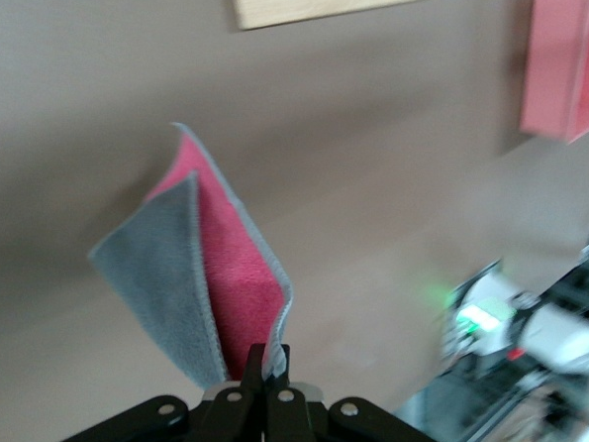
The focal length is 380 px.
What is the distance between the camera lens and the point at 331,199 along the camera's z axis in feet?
1.929

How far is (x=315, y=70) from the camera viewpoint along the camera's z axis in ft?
1.639

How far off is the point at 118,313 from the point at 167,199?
0.291 meters

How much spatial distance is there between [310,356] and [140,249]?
1.693 feet

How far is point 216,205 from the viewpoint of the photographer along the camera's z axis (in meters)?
0.211

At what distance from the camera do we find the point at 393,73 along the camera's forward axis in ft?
1.884

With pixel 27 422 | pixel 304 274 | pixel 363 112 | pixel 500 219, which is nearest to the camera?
pixel 27 422

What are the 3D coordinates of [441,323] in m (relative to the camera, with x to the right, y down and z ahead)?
(0.353, 0.247, 0.921)

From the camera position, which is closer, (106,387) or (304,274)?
(106,387)

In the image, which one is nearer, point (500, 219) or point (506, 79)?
point (506, 79)

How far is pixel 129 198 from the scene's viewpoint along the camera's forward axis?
0.424 metres

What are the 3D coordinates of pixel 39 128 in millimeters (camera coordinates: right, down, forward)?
(-241, -87, 358)

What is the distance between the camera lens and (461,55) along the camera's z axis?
646 mm

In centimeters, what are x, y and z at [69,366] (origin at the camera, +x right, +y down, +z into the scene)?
(-26.6, 17.1, 44.8)

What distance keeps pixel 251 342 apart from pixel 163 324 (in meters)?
0.061

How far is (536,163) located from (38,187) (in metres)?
1.001

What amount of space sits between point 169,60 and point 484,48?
55.6 centimetres

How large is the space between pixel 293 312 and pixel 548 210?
0.844 meters

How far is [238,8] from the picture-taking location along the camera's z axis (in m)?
0.418

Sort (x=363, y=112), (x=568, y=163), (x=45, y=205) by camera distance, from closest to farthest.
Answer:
(x=45, y=205) < (x=363, y=112) < (x=568, y=163)

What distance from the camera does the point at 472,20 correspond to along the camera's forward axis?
632 mm

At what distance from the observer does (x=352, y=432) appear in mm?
100

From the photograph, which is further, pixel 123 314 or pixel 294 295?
pixel 294 295
